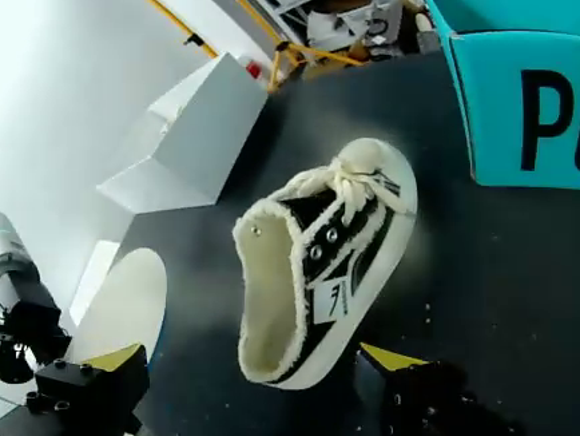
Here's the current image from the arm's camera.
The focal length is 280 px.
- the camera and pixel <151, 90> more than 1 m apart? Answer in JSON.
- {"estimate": true}
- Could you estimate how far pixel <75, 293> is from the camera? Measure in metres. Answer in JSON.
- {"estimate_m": 1.158}
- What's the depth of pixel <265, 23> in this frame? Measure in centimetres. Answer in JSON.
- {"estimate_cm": 169.7}
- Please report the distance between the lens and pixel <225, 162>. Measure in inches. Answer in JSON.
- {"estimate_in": 19.4}
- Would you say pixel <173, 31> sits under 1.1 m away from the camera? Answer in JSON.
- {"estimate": false}
